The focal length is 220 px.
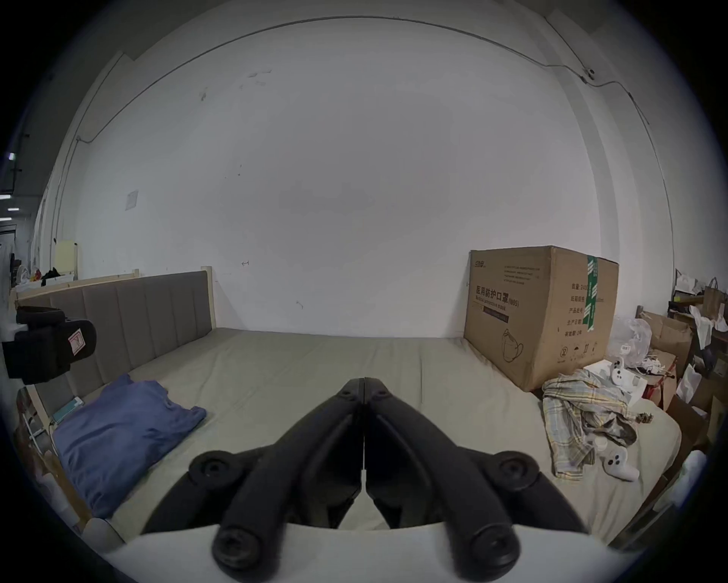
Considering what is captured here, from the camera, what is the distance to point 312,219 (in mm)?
1065

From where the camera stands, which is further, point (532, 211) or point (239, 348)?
point (532, 211)

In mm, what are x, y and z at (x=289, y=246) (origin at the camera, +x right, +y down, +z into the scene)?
(-395, -243, 1085)

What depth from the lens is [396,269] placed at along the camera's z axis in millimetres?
1102

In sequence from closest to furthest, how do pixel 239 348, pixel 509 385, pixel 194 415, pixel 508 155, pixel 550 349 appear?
pixel 194 415 < pixel 550 349 < pixel 509 385 < pixel 239 348 < pixel 508 155

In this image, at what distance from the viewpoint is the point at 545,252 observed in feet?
1.70

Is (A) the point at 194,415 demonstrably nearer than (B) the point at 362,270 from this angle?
Yes

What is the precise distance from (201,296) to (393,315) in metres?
1.09

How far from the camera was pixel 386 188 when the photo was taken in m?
1.04

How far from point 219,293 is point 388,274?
101.1 centimetres

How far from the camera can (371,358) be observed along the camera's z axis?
2.869 feet

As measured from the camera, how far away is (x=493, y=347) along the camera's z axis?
817mm

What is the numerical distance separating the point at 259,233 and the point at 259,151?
0.52 meters

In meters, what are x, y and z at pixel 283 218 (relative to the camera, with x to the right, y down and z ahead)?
(-0.434, -0.397, 1.063)

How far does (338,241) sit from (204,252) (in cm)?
86.0

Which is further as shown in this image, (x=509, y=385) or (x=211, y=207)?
(x=211, y=207)

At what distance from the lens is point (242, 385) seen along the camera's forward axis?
0.58 m

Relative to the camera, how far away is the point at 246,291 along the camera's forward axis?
1.12 meters

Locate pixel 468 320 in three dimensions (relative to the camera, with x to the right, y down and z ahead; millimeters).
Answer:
(579, 156, 1102)

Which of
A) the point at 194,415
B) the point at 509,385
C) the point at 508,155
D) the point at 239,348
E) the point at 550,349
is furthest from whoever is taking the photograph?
the point at 508,155

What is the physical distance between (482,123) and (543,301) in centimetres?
116.1

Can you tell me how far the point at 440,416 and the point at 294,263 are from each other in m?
0.96

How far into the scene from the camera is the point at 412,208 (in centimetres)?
105.4
